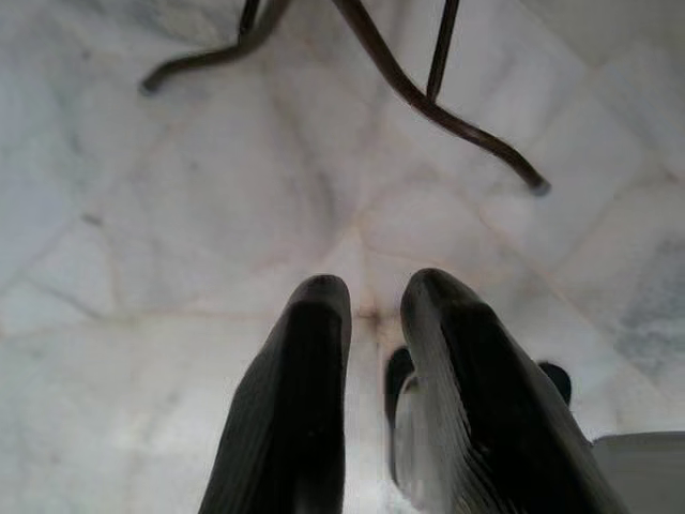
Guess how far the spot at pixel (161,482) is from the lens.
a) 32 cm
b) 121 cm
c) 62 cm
c

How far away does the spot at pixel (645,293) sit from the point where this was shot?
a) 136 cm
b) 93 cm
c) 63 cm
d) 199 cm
c

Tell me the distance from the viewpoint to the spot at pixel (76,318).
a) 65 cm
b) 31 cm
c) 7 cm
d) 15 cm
a

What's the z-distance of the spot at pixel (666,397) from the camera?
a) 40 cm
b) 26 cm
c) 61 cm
c

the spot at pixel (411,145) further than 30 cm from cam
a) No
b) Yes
b

